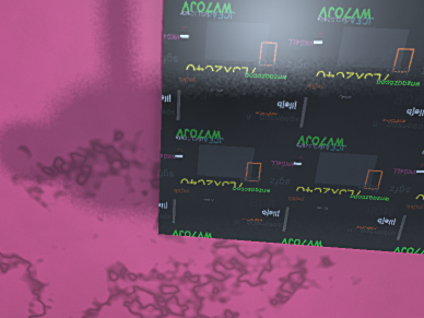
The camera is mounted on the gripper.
[INFO] which nearer pixel x=72, y=217 vs pixel x=142, y=59: pixel x=142, y=59
[INFO] which nearer pixel x=381, y=222 vs the book at x=335, y=62: the book at x=335, y=62
[INFO] estimated depth of pixel x=134, y=124: 21.5 cm
[INFO] pixel x=381, y=222 ↔ the book at x=335, y=62 distance: 8.9 cm
[INFO] sensor-to-pixel x=386, y=31 distance: 18.8 cm
[INFO] direct distance pixel x=144, y=33–pixel x=134, y=124: 4.6 cm
[INFO] pixel x=144, y=33 camera distance: 19.6 cm
[INFO] lens-to-pixel x=88, y=74 distance: 20.4 cm
